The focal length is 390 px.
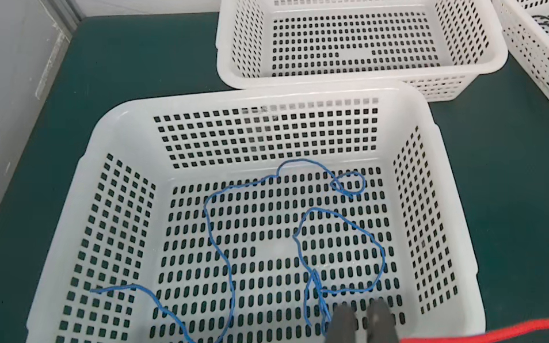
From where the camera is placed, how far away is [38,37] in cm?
64.7

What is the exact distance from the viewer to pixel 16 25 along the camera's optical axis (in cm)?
60.7

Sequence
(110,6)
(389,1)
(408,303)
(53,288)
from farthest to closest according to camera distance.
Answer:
1. (110,6)
2. (389,1)
3. (408,303)
4. (53,288)

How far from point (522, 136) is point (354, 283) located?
288 millimetres

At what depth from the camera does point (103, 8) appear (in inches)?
27.30

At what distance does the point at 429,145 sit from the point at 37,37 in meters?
0.597

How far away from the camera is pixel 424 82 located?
441 mm

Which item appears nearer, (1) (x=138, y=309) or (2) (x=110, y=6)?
(1) (x=138, y=309)

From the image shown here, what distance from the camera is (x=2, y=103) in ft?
1.922

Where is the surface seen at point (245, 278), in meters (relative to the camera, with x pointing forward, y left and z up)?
(0.444, 0.025, -0.102)

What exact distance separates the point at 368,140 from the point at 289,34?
237 millimetres

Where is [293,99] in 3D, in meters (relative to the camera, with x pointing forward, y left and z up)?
(0.425, -0.023, 0.075)

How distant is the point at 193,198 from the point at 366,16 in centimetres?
37.2

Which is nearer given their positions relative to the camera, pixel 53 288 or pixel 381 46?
pixel 53 288

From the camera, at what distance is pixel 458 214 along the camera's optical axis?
1.088 ft

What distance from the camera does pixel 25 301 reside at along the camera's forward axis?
483 millimetres

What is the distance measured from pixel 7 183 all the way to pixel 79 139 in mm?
111

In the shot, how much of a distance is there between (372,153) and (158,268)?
0.869 feet

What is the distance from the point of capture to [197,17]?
657mm

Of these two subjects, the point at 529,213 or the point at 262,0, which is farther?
the point at 262,0

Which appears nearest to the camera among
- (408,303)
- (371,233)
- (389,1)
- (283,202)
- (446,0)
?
(408,303)

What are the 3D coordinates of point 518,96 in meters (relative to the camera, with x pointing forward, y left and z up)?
(0.491, -0.349, 0.097)

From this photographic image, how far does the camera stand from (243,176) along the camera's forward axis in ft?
1.637
